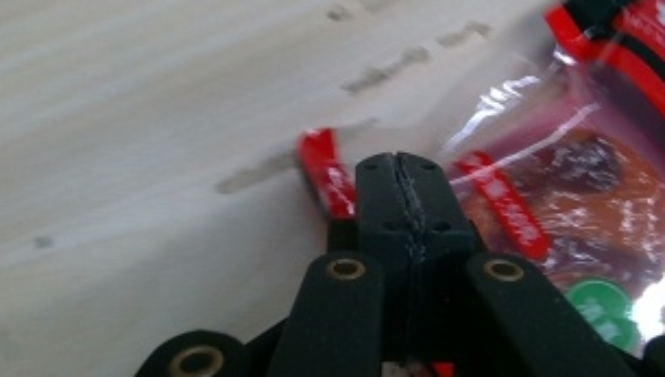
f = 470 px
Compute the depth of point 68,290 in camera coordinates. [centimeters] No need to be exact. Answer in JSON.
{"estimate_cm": 12}

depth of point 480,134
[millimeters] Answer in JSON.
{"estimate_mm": 135}

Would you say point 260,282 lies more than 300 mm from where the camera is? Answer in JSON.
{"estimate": false}

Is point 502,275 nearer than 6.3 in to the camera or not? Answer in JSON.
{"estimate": true}

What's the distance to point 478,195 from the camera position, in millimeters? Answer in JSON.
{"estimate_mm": 107}

